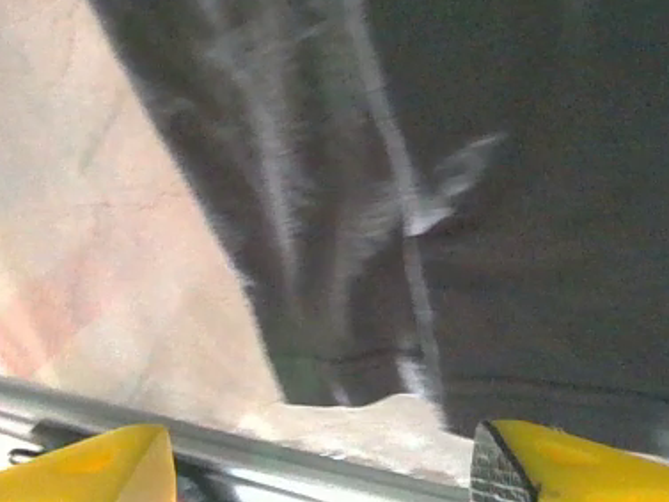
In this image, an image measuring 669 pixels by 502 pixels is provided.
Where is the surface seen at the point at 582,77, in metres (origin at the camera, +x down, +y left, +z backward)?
(-0.042, -0.060, -0.168)

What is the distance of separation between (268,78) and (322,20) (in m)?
0.03

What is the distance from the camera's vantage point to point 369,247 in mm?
243

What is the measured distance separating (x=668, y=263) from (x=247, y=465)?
282 millimetres

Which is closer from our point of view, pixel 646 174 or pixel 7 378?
pixel 646 174

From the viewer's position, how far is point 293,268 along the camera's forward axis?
272 mm

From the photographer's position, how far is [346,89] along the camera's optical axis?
0.675 ft

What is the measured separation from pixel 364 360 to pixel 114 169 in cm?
13.2

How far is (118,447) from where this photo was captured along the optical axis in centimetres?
8.2

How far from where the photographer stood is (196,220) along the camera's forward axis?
28.6 cm

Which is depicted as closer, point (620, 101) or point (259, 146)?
point (620, 101)

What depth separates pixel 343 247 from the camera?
0.25 metres

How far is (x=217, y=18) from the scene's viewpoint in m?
0.21

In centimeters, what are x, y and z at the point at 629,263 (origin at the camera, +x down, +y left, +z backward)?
(0.3, -8.1, -19.6)

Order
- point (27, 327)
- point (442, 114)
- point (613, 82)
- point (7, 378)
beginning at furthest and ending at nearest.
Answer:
point (7, 378), point (27, 327), point (442, 114), point (613, 82)

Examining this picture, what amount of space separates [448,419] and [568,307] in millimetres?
70

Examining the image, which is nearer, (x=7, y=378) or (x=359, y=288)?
(x=359, y=288)

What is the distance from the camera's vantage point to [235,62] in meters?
0.22

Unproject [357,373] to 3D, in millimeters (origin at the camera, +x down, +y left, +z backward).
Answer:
(49, -9, -290)

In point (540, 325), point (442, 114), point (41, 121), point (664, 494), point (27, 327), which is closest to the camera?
point (664, 494)

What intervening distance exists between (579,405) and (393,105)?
0.391 ft

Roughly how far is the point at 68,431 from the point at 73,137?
0.32 meters

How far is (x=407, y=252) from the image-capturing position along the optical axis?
0.773 ft
